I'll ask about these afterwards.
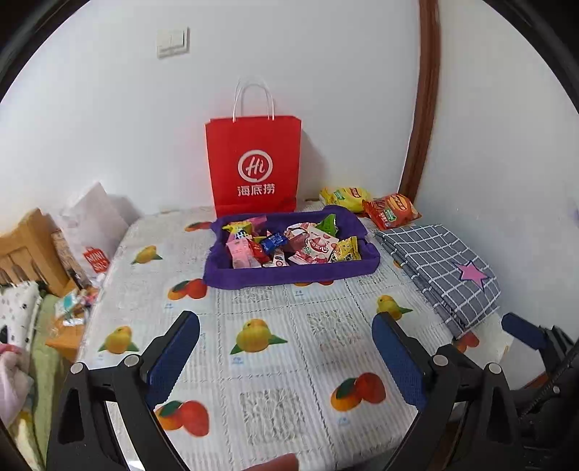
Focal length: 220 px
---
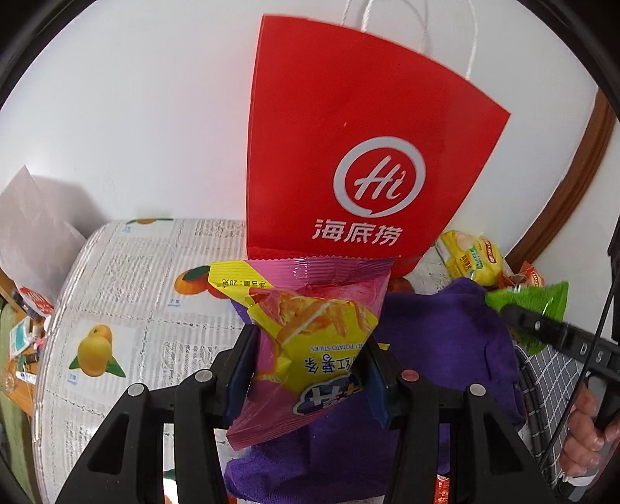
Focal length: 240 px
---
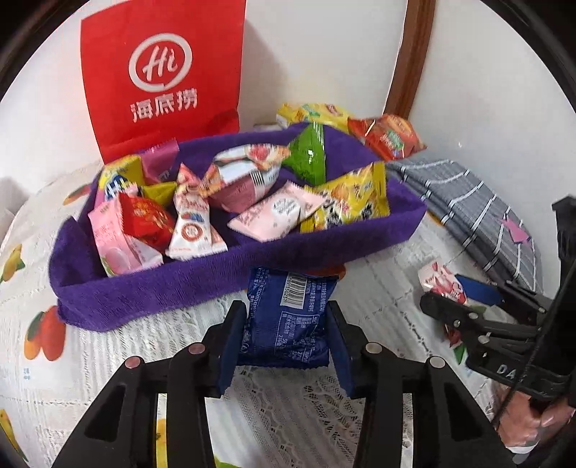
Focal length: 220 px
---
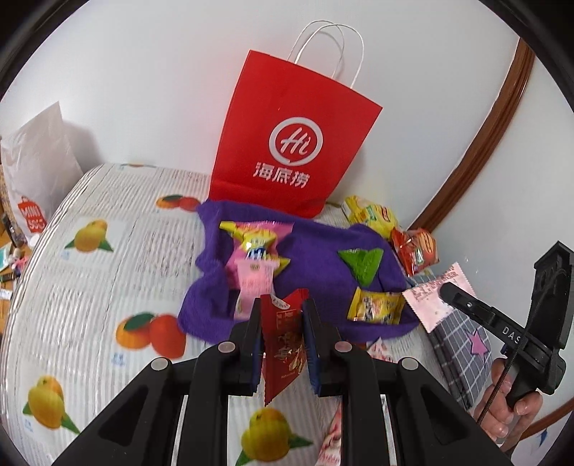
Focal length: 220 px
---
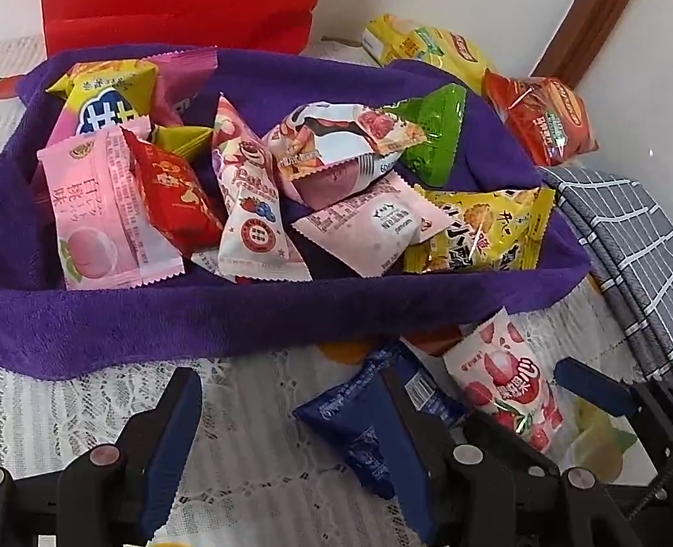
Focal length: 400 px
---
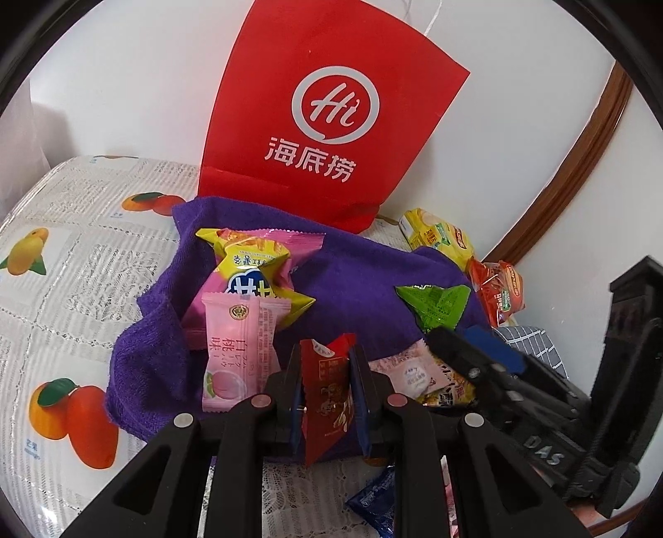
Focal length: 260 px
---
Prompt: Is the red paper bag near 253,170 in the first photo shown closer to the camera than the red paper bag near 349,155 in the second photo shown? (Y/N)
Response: N

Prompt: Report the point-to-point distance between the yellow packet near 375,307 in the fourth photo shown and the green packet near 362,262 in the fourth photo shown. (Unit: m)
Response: 0.085

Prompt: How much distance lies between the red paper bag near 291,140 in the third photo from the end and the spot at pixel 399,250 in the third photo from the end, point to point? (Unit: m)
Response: 0.358

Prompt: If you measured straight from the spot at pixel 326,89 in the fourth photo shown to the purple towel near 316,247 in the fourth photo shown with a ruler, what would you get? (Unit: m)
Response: 0.268

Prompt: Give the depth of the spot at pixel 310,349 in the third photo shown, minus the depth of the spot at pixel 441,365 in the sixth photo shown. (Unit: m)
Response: -0.101

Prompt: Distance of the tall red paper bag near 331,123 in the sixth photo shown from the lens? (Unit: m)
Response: 0.211

